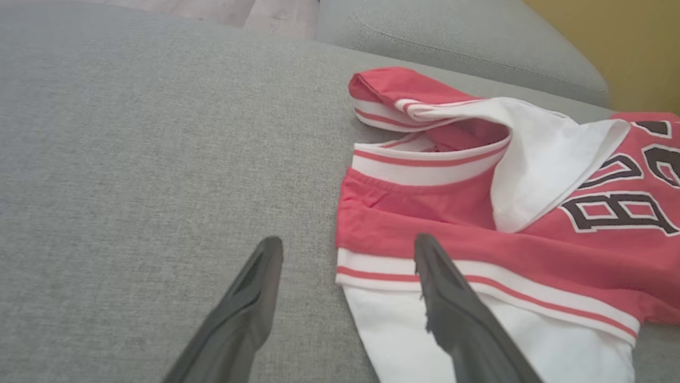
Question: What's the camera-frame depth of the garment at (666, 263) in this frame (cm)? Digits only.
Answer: 16.9

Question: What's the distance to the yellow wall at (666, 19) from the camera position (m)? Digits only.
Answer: 0.623

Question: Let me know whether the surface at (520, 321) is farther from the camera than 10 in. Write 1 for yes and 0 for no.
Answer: 0

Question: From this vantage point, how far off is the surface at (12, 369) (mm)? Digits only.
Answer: 113

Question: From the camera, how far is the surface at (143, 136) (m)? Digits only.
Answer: 0.202

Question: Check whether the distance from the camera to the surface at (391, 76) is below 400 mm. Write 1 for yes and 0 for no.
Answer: 1

